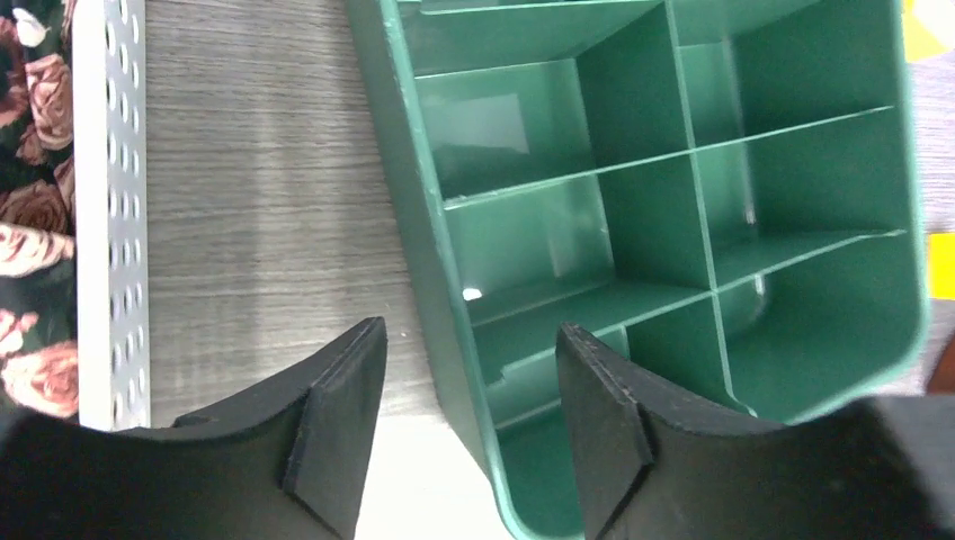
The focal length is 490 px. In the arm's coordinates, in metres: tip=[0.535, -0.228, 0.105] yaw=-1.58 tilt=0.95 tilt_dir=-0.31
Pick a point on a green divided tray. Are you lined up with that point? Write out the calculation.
Green divided tray: pixel (648, 151)
Going straight down, the gripper lands at: (465, 330)
Gap right in the image ≈ 0.100 m
Gap up in the image ≈ 0.073 m
Image right, in the arm's axes = (cos(yaw), sin(yaw)) = (cos(-1.58), sin(-1.58)) = (-0.009, -1.000)
Image up, in the arm's axes = (-sin(yaw), cos(yaw)) = (1.000, -0.009)
Move = gap right × image right + gap up × image up = 0.100 × (-0.009, -1.000) + 0.073 × (1.000, -0.009) = (0.072, -0.101) m
Goal = tip + move = (0.535, -0.228) + (0.072, -0.101) = (0.607, -0.329) m
Length of the move = √(0.072² + (-0.101)²) = 0.124 m
Lined up (within 0.02 m)? 0.124 ≥ 0.02, so no
